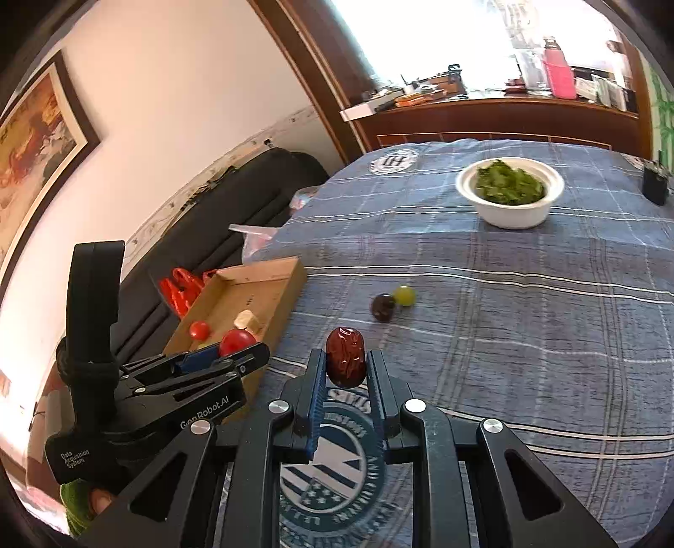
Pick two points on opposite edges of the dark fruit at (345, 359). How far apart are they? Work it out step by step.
Real span: about 3.0 cm
Opposite edges: (343, 327), (347, 388)
Span in pixels = sqrt((347 - 343)^2 + (388 - 327)^2) = 61 px
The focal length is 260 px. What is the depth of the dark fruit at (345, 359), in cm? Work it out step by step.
Depth = focal length * real span / span in pixels = 260 * 3.0 / 61 = 12.8 cm
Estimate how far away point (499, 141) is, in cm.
43.7
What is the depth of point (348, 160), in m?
1.423
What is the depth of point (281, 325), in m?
0.328
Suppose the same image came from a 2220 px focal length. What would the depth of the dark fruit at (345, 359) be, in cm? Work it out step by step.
Depth = focal length * real span / span in pixels = 2220 * 3.0 / 61 = 109.2 cm
